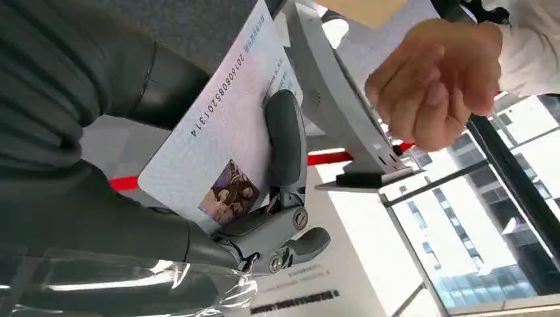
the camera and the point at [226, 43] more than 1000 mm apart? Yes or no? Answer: Yes
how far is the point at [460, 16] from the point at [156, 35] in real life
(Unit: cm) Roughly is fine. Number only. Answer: 122
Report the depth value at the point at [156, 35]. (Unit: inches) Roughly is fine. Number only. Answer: 52
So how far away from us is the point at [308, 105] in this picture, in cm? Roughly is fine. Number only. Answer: 140
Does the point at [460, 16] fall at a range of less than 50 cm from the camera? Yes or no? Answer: No
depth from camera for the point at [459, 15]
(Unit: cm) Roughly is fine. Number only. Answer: 89
